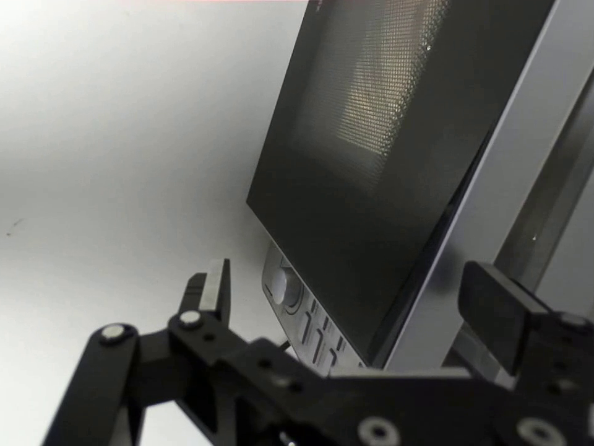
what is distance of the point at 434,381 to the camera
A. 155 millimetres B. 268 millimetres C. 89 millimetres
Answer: C. 89 millimetres
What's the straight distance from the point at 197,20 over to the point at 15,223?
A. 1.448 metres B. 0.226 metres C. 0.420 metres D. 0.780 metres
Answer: B. 0.226 metres
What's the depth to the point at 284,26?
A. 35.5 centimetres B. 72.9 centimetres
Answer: A. 35.5 centimetres
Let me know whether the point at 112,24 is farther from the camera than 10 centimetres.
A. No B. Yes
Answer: B. Yes
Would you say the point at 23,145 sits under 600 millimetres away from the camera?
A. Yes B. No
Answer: A. Yes
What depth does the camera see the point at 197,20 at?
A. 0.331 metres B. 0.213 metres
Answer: A. 0.331 metres
